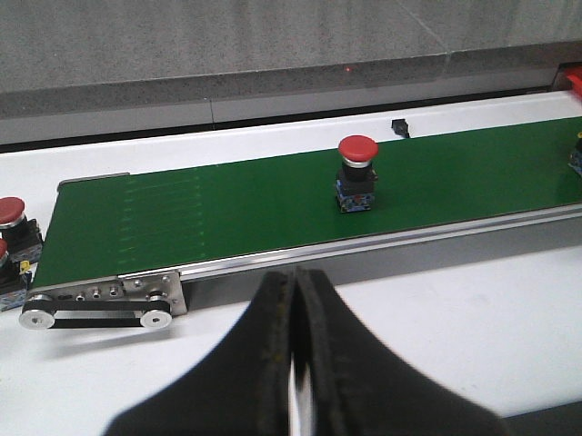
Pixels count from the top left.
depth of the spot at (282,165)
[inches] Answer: 20.5 in
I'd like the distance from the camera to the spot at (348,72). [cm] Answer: 67.3 cm
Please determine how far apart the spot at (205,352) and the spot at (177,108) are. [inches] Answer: 15.3 in
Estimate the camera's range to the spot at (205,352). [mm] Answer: 422 mm
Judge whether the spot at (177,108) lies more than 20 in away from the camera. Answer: yes
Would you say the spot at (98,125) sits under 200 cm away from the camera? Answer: yes
